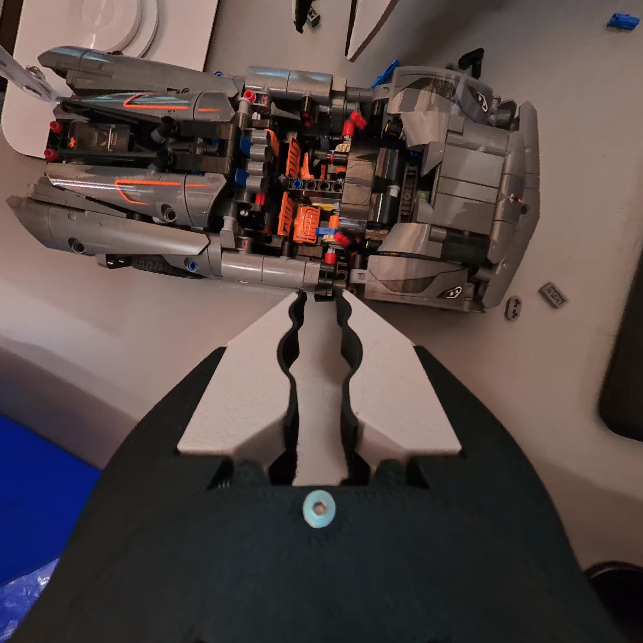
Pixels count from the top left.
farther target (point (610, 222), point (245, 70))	point (245, 70)
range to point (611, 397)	0.168 metres
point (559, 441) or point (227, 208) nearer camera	point (227, 208)
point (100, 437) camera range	0.221 metres
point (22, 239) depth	0.229 metres
